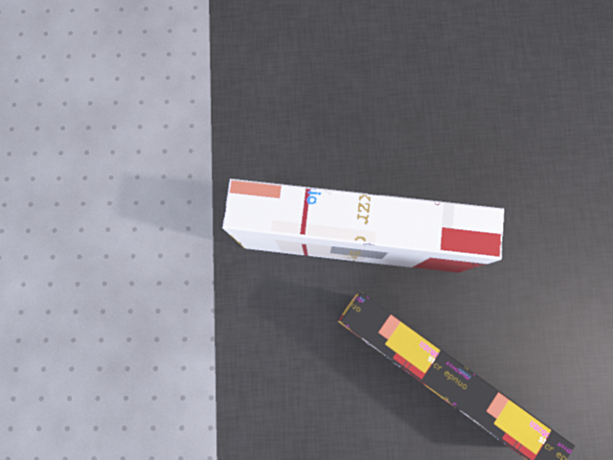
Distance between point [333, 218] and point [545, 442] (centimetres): 13.5
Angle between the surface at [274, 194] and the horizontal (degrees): 0
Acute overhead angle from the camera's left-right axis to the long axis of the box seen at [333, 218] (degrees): 7
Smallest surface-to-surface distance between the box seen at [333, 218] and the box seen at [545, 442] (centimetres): 2.0
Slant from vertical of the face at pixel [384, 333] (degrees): 90
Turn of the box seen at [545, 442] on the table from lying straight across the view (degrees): 36
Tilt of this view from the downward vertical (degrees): 10
